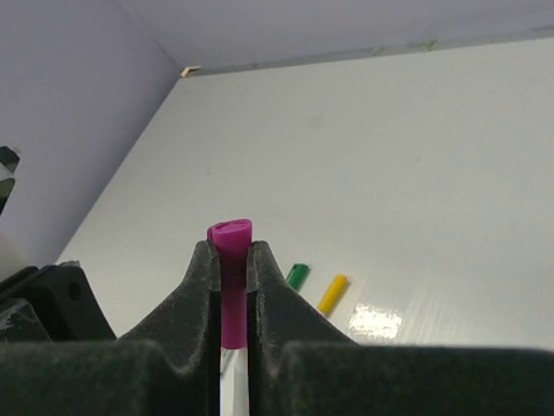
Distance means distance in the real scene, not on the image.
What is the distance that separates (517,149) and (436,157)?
7.7 cm

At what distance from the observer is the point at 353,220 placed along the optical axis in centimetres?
54.4

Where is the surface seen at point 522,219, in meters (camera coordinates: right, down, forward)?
(0.215, 0.010, 0.454)

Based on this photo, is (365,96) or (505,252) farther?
(365,96)

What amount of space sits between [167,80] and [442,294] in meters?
0.717

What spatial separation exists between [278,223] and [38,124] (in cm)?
46.0

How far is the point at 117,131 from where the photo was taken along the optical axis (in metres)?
0.900

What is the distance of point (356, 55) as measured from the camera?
28.80 inches

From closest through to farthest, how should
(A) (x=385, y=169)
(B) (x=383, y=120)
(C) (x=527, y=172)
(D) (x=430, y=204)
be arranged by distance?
(C) (x=527, y=172)
(D) (x=430, y=204)
(A) (x=385, y=169)
(B) (x=383, y=120)

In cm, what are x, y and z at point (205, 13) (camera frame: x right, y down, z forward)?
(-11.9, -32.2, 81.1)

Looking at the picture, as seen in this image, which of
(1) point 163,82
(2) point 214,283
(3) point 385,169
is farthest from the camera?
(1) point 163,82

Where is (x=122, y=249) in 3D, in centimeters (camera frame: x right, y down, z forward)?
(-22.7, 6.2, 72.0)

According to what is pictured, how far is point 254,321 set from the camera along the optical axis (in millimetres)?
89

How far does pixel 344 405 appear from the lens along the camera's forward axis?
0.033m

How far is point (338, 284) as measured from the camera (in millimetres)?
501

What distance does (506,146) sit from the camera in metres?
0.504

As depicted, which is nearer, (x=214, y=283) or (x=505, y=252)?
(x=214, y=283)

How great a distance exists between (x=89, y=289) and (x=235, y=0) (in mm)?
652

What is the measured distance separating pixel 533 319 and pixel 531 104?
0.231 metres

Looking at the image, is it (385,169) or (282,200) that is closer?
(385,169)

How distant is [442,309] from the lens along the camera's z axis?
44.1cm

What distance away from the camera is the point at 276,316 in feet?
0.295

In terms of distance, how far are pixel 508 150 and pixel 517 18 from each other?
0.640 ft
